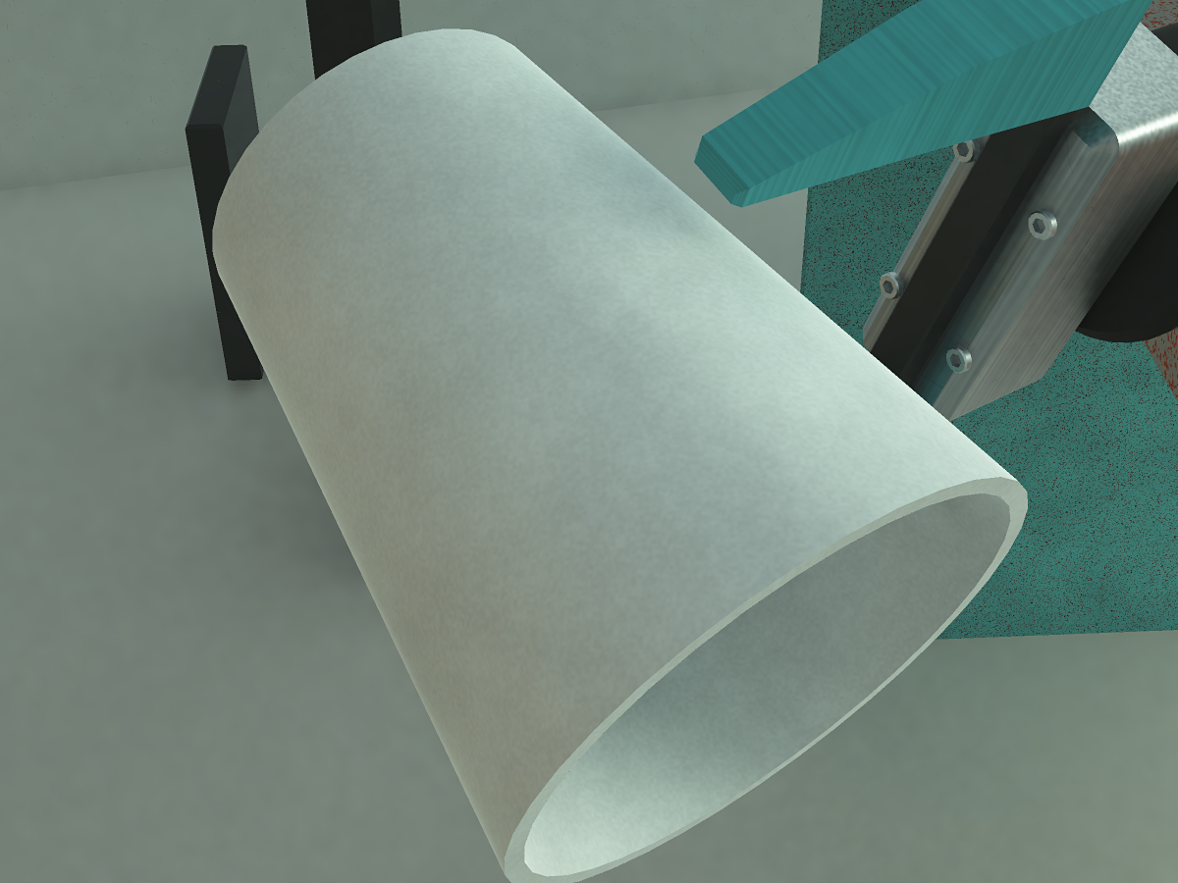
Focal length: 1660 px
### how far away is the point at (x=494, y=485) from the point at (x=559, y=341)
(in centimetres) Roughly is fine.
2 centimetres

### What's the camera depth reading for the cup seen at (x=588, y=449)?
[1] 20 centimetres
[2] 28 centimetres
[1] 20 centimetres

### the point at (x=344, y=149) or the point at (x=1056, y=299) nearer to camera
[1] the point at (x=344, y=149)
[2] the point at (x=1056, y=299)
[1] the point at (x=344, y=149)

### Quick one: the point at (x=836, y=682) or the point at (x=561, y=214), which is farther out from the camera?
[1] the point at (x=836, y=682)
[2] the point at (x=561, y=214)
[1] the point at (x=836, y=682)

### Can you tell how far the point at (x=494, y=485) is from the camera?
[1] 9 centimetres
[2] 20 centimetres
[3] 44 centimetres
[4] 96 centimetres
[2] 20 centimetres

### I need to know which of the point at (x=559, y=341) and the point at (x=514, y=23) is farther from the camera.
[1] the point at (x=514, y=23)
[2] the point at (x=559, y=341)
[1] the point at (x=514, y=23)

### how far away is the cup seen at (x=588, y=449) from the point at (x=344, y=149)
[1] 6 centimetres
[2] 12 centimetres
[1] 6 centimetres

